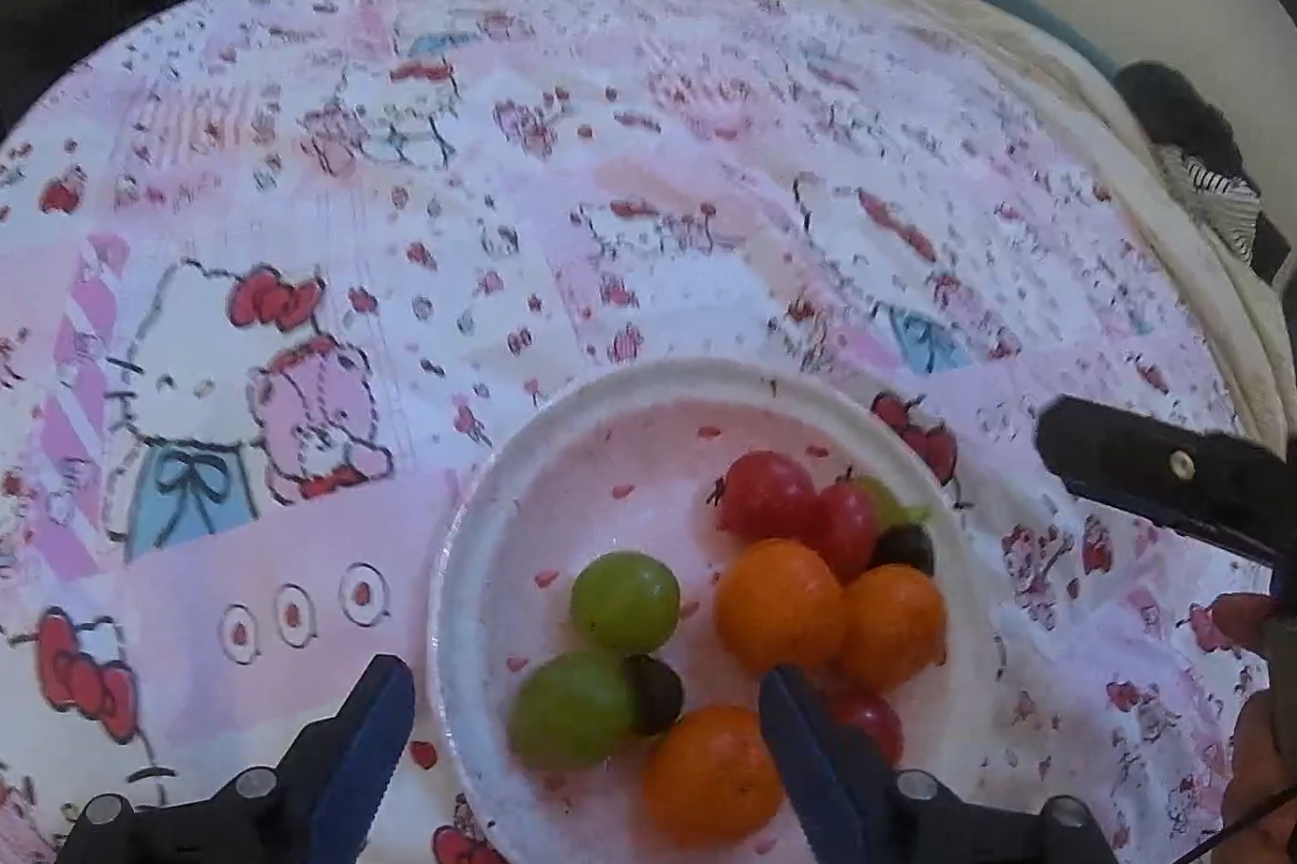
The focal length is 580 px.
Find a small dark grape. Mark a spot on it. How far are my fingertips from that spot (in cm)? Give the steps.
Where the fingertips would meet: at (583, 668), depth: about 13.1 cm
Small dark grape: at (659, 692), depth: about 15.8 cm
Forward = object depth - fingertip depth = 15.8 - 13.1 = 2.7 cm
Right of the fingertips: about 2.2 cm
Down from the fingertips: about 1.5 cm
Straight-line distance = sqrt(forward^2 + right^2 + down^2) = sqrt(2.7^2 + 2.2^2 + 1.5^2) = 3.8 cm
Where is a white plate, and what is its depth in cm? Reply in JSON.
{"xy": [488, 517], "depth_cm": 17.0}
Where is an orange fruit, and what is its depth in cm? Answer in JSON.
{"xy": [710, 775], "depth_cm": 13.9}
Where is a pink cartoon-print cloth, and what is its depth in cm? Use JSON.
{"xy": [395, 199], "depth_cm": 22.5}
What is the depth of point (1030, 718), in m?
0.173
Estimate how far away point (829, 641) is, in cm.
16.2
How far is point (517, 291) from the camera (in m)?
0.213
